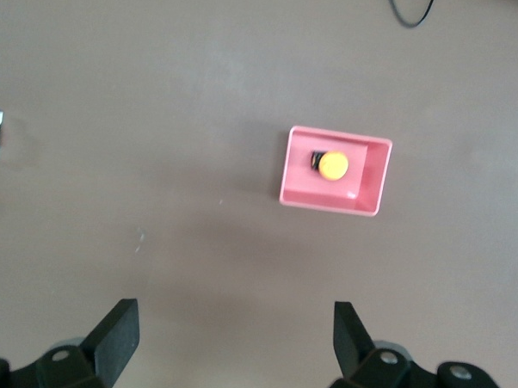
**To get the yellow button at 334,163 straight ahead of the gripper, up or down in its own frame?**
up

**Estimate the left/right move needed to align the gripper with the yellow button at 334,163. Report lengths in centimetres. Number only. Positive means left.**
-11.5

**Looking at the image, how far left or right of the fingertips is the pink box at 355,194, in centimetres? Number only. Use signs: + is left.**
-16.8

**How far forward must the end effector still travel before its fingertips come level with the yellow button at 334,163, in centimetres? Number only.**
30.4

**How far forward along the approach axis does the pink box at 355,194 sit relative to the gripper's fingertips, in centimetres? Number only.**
37.9

